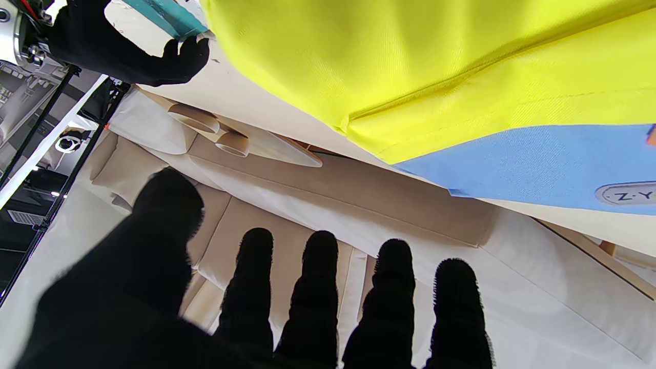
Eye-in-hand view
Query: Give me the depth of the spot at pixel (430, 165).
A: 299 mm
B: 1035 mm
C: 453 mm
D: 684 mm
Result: A: 299 mm
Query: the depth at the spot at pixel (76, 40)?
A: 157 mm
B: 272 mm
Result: B: 272 mm
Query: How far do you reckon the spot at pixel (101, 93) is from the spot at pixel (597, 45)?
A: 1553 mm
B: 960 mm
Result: A: 1553 mm
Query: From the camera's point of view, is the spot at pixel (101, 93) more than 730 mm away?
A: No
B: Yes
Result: B: Yes
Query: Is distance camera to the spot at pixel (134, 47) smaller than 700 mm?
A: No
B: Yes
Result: B: Yes
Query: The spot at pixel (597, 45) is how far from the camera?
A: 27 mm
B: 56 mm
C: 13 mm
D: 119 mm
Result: D: 119 mm
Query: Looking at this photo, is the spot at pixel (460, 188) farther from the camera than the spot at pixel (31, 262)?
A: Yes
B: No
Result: B: No
